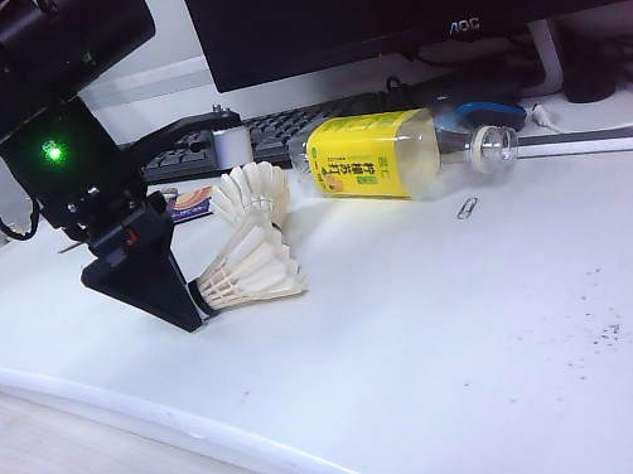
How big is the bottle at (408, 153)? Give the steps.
Actual size ≈ 17.6 cm
Opposite edges: (290, 153), (516, 153)
Size in pixels = 516 - 290 = 226 px
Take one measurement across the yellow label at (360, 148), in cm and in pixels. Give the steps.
Actual size ≈ 6.2 cm
Opposite edges: (359, 196), (362, 115)
Size in pixels = √((362 - 359)² + (196 - 115)²) = 81 px
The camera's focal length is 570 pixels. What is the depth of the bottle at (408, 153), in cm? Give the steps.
Distance = focal length × actual size / size in pixels = 570 × 17.6 / 226 = 44.4 cm
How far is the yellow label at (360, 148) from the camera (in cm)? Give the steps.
Distance = focal length × actual size / size in pixels = 570 × 6.2 / 81 = 43.6 cm
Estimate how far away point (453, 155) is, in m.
0.423
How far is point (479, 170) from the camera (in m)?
0.395
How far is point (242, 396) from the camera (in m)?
0.307
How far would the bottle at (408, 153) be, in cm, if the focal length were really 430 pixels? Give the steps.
Distance = focal length × actual size / size in pixels = 430 × 17.6 / 226 = 33.5 cm
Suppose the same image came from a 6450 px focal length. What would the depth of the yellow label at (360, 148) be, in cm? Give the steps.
Distance = focal length × actual size / size in pixels = 6450 × 6.2 / 81 = 493.7 cm
